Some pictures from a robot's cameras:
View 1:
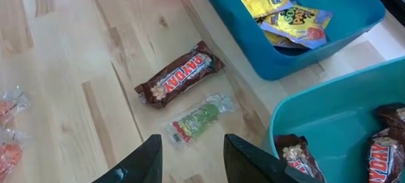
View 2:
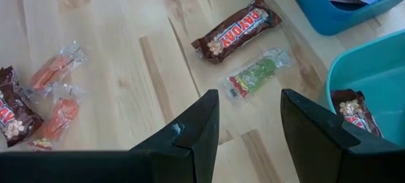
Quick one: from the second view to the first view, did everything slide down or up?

Down.

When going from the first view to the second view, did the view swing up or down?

Down.

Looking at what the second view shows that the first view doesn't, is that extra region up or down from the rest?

Down.

